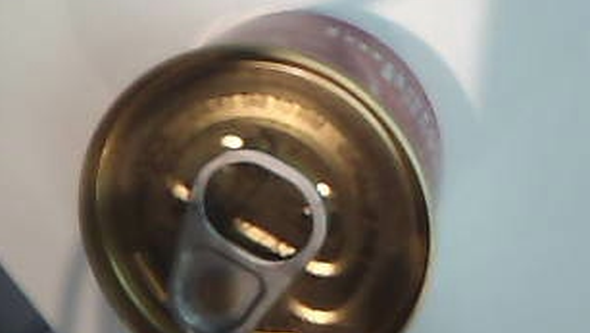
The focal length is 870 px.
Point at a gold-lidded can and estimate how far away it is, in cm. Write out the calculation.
Pixel: (260, 176)
Opposite edges: (83, 179), (429, 219)
Size in pixels = sqrt((429 - 83)^2 + (219 - 179)^2) = 348 px
Physical size: about 5.1 cm
Distance = focal length * physical size / size in pixels = 870 * 5.1 / 348 = 12.8 cm
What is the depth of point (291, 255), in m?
0.125
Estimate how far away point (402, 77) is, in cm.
15.3
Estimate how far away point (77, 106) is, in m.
0.175
